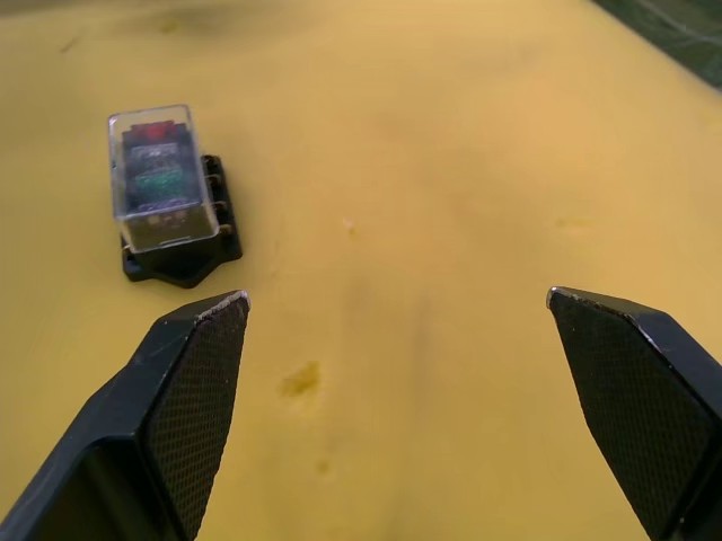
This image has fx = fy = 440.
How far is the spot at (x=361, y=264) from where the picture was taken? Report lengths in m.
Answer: 0.202
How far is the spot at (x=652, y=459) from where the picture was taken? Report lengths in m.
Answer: 0.068
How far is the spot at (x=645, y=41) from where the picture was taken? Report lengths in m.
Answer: 0.321
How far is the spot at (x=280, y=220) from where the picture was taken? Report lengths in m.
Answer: 0.212
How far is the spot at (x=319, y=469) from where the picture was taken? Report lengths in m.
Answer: 0.150
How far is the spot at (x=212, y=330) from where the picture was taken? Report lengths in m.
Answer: 0.080
